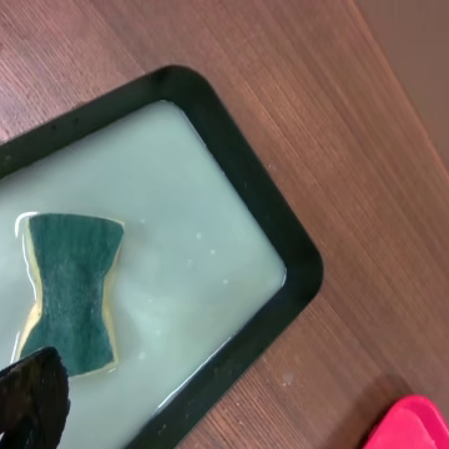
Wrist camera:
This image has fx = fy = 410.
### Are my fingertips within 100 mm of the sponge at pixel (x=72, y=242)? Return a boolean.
False

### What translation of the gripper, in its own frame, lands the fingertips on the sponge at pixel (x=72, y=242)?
107 mm to the left, 33 mm down and 124 mm forward

